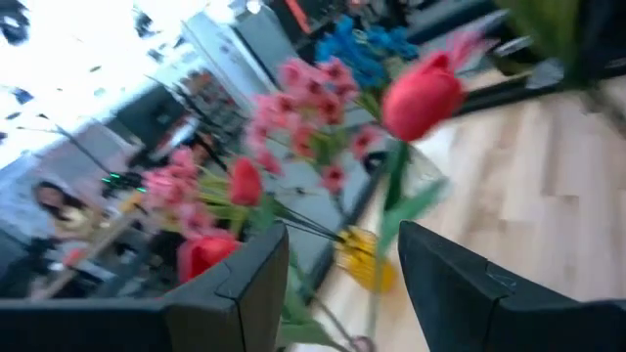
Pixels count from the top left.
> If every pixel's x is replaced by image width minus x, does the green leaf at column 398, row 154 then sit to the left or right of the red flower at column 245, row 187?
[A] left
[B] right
A
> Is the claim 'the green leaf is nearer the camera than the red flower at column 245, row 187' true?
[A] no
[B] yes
B
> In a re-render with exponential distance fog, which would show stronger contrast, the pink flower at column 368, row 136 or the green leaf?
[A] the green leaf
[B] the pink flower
A
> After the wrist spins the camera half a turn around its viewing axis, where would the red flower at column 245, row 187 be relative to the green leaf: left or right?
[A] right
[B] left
A
